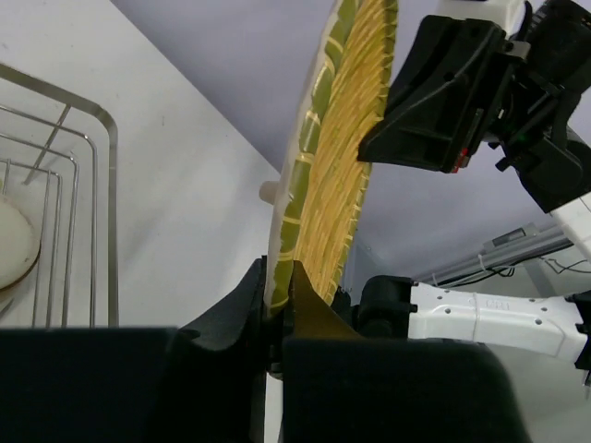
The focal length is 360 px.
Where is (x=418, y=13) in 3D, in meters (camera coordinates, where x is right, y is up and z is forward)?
(0.177, 0.300, 0.510)

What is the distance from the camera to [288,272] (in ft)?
0.337

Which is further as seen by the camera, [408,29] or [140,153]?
[408,29]

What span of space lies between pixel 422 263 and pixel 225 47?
24.17 inches

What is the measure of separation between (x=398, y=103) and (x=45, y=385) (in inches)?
9.61

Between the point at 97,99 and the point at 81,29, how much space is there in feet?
0.368

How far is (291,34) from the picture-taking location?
56.1 centimetres

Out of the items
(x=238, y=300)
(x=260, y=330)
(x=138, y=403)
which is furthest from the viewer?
(x=238, y=300)

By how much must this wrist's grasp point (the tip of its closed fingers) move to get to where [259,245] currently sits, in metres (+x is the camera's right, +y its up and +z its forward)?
(-0.047, -0.016, 0.397)

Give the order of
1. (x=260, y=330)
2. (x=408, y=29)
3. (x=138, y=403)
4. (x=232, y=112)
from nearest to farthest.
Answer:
1. (x=138, y=403)
2. (x=260, y=330)
3. (x=408, y=29)
4. (x=232, y=112)

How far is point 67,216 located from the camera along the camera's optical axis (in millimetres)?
351

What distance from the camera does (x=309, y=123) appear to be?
3.60 inches

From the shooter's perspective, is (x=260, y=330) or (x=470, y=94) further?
(x=470, y=94)

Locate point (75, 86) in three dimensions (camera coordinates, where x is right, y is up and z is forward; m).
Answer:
(-0.257, 0.162, 0.420)

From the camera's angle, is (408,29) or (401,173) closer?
(408,29)

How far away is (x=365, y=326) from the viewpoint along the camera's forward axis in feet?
1.592

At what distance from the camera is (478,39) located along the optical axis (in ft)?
0.757

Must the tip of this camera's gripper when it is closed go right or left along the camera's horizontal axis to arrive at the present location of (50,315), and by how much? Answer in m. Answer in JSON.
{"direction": "left", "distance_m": 0.201}

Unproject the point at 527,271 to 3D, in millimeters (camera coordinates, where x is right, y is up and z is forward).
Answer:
(471, -97, 721)

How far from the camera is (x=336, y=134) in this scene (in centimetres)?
17.8

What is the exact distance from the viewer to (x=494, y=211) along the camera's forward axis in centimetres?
71.2

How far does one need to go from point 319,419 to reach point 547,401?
898 millimetres

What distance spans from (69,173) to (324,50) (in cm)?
36.8

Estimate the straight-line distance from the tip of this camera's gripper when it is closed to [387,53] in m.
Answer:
0.127

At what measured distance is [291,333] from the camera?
76 millimetres

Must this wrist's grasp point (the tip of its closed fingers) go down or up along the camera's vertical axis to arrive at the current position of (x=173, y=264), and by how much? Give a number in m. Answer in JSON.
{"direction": "down", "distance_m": 0.029}

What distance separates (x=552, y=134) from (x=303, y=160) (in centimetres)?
30.6
